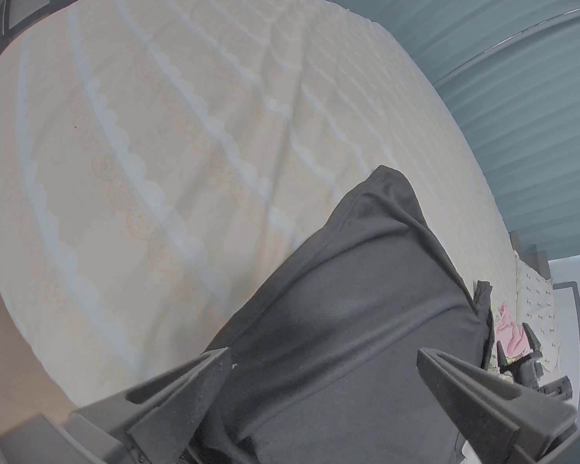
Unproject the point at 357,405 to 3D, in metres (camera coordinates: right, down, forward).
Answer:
(0.061, 0.170, 0.150)

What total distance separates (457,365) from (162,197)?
0.20 metres

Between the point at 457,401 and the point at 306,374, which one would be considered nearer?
the point at 457,401

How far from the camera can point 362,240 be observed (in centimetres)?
20.7

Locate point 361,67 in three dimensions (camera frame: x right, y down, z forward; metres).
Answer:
(0.143, -0.369, 0.367)

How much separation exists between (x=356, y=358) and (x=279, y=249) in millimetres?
128

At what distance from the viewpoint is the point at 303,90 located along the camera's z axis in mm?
243

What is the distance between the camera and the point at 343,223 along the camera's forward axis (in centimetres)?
20.2

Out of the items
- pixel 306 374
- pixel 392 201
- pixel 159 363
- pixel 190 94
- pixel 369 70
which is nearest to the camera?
pixel 159 363

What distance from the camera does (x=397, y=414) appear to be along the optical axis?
0.544 feet

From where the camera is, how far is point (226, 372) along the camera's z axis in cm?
8.8

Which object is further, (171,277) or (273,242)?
(273,242)

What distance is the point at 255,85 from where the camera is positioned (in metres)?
0.21

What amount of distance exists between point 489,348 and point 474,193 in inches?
20.99

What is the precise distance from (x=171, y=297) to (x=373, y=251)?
196 millimetres

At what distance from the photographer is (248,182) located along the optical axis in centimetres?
17.4

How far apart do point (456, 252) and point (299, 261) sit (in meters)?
0.38

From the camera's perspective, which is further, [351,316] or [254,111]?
[254,111]

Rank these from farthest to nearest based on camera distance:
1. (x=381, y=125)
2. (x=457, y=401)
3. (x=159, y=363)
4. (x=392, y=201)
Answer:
1. (x=381, y=125)
2. (x=392, y=201)
3. (x=159, y=363)
4. (x=457, y=401)

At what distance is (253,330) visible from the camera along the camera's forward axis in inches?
5.34

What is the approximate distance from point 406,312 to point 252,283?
0.632 feet

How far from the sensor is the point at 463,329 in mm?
279

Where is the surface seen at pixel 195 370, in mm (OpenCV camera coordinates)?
(-40, 54, 68)
